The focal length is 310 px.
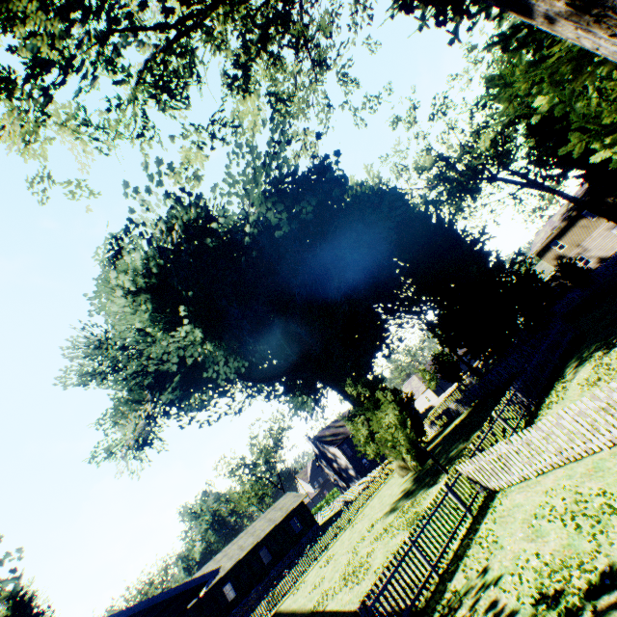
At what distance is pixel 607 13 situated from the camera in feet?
10.00

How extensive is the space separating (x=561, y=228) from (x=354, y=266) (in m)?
35.9

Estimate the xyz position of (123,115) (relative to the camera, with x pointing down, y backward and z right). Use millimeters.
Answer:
(-3821, -6098, -3649)

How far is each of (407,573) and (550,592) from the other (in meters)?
4.58

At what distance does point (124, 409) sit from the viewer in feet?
97.8

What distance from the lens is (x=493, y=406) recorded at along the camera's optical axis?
24.0 meters

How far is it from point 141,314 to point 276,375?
13312mm

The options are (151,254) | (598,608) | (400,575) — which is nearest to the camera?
(598,608)

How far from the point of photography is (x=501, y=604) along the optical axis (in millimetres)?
6621

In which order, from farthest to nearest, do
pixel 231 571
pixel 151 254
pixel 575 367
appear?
pixel 231 571
pixel 151 254
pixel 575 367

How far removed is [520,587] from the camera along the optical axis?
662cm

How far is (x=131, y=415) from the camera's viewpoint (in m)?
27.3

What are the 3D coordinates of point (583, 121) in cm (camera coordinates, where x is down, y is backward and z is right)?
(-513, -848, 757)

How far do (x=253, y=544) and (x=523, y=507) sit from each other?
1527 inches

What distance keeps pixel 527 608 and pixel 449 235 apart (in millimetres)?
27159

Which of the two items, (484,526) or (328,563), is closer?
(484,526)

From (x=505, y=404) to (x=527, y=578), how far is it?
9.82 metres

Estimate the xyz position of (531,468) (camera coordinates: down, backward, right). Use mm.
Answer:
(5055, -9773, 7070)

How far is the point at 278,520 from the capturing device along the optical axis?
40.0 m

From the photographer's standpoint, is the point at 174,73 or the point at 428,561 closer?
the point at 174,73

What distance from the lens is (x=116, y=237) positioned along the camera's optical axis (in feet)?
97.8

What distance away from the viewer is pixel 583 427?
8.34m

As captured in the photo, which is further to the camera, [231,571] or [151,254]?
[231,571]
